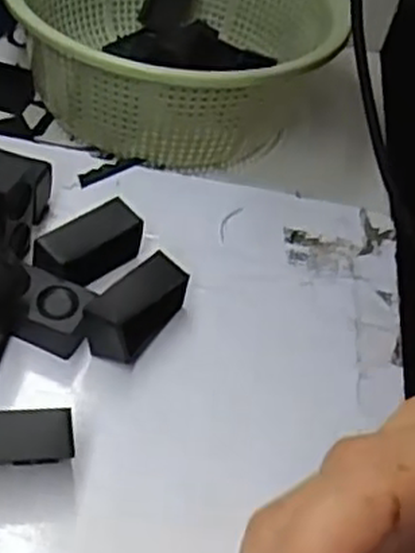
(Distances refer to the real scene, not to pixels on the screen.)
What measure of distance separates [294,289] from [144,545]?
0.126m

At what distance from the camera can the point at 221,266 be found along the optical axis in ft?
1.105

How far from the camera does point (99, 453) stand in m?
0.265

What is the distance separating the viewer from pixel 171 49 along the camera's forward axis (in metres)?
0.475

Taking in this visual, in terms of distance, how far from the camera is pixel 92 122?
0.403 m

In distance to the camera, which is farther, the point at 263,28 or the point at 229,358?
the point at 263,28

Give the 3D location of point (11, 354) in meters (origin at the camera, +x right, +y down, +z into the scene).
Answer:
(-0.073, 0.029, 0.299)

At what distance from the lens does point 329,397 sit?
0.299m

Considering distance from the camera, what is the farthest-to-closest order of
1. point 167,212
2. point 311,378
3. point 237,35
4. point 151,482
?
point 237,35 → point 167,212 → point 311,378 → point 151,482

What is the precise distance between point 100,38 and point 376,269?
9.72 inches

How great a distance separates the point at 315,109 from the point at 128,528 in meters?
0.283

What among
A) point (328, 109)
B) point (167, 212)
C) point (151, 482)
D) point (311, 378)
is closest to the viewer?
point (151, 482)

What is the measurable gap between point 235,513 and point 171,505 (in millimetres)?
20

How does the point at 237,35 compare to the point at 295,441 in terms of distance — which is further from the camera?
the point at 237,35

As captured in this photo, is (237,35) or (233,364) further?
(237,35)

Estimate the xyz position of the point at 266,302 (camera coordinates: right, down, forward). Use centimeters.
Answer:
(2.3, 1.1, 32.6)

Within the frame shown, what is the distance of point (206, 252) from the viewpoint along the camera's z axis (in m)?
0.340

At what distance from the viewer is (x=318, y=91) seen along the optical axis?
0.454 m

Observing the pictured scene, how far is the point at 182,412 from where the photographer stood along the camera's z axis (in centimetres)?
28.5

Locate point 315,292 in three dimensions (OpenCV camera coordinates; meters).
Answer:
(0.044, 0.006, 0.331)

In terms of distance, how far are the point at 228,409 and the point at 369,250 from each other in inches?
4.23

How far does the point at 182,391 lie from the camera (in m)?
0.291

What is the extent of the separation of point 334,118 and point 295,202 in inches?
4.58
